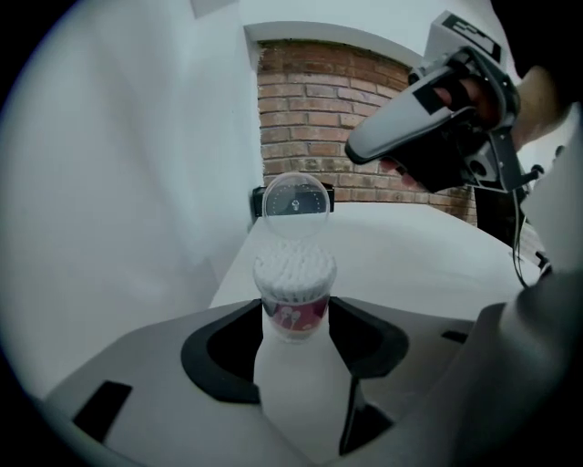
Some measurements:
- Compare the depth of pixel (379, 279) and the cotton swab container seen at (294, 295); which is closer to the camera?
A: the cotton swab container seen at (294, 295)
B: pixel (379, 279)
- A
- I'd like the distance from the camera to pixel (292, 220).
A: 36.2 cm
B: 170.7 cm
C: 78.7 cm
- A
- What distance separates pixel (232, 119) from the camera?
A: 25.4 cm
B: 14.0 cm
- A
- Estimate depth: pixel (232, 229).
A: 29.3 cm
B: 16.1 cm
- A
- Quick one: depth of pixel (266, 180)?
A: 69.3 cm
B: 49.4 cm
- B
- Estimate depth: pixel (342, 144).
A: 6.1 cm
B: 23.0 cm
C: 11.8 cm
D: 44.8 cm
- D
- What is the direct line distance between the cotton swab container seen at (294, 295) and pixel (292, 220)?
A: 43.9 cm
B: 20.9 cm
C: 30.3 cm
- C
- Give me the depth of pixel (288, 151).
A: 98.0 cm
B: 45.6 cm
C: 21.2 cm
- B
